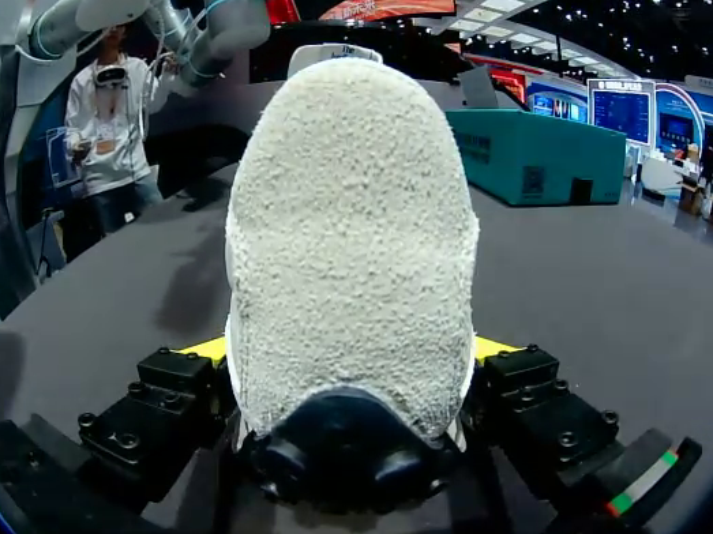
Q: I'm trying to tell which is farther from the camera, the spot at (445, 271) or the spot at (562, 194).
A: The spot at (562, 194) is further.
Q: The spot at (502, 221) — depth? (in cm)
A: Maybe 32.6 cm.
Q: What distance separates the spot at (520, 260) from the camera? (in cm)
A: The camera is 23.6 cm from the spot at (520, 260).
